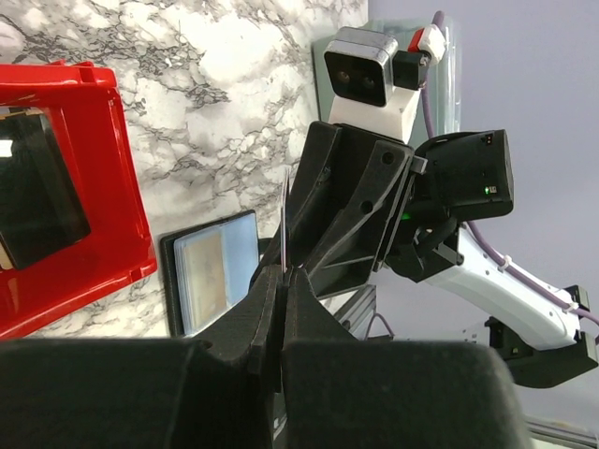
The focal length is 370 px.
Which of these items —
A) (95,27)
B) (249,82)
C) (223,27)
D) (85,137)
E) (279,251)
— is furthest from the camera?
(249,82)

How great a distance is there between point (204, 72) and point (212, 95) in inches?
0.96

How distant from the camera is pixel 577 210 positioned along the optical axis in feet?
2.477

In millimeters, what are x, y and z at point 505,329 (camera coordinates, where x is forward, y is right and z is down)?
(470, 263, 130)

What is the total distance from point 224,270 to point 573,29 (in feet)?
2.671

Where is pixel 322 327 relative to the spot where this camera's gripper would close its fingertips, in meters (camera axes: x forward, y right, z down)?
(-0.065, 0.011, 0.004)

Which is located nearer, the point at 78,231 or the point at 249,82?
the point at 78,231

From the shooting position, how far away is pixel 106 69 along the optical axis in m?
0.197

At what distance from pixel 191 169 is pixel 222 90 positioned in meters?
0.103

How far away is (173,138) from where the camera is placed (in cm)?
34.5

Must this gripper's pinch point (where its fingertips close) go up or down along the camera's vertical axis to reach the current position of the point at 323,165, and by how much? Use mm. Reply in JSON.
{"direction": "up", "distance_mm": 61}

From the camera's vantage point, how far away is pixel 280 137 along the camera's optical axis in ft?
1.716

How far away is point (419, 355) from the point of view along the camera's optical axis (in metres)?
0.033

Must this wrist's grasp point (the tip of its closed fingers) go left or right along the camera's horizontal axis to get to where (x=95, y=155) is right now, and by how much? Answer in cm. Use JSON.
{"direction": "left", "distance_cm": 13.6}

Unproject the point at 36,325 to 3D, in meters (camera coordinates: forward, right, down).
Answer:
(0.171, -0.125, 0.046)

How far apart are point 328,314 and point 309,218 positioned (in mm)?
158

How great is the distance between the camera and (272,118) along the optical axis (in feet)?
1.646

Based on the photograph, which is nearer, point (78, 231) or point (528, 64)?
point (78, 231)

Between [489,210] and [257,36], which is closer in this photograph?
[489,210]

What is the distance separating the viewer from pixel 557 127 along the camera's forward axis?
29.42 inches

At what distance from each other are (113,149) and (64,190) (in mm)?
44

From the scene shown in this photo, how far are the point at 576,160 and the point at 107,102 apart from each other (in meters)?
0.853

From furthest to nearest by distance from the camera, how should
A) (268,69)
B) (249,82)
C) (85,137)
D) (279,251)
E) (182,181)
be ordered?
(268,69), (249,82), (182,181), (85,137), (279,251)

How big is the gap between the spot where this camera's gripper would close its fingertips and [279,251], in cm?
7.8

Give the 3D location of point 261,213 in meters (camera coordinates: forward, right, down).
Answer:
(0.490, -0.055, -0.020)

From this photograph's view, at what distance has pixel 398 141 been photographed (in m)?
0.240

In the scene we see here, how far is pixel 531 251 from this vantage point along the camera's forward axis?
812 millimetres
